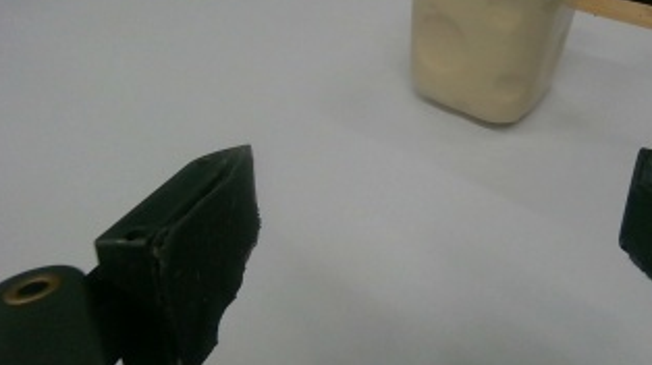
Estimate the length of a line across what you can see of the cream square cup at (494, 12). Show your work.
Physical size ~ 8.9 cm
Edges: (414, 10), (572, 15)
Apparent size = sqrt((572 - 414)**2 + (15 - 10)**2) = 158 px
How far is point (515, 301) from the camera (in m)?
0.197
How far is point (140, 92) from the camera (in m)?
0.306
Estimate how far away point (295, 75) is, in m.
0.322
